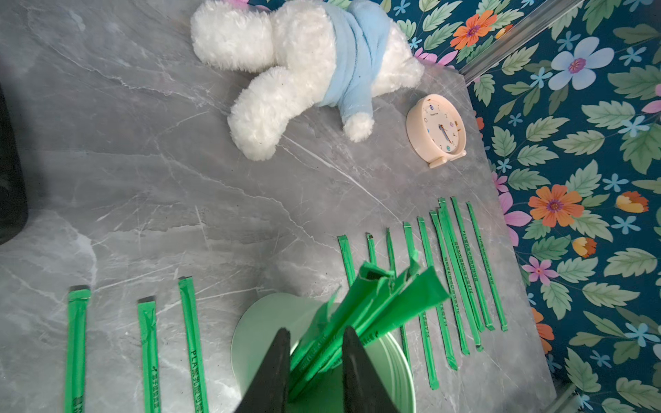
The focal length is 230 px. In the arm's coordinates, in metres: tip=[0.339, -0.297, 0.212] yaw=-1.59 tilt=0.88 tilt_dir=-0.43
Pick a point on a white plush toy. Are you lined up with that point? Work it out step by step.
White plush toy: pixel (303, 72)
Where the gripper would land if lowered straight down: (244, 307)
Offset right in the image ~ 0.028 m
Offset up in the image ~ 0.243 m
Image right, in the arm's axes = (cos(yaw), sin(yaw)) = (cos(-1.59), sin(-1.59)) = (-0.019, -1.000)
Image up, in the arm's axes = (-sin(yaw), cos(yaw)) = (1.000, -0.019)
Move = offset right * image right + offset up * image up = 0.028 * (-0.019, -1.000) + 0.243 * (1.000, -0.019) = (0.242, -0.033) m
Target = tip + move = (0.339, -0.297) + (0.242, -0.033) = (0.581, -0.330) m
Length of the move = sqrt(0.242**2 + (-0.033)**2) = 0.244 m
Lined up (within 0.02 m)? 0.244 >= 0.02, so no
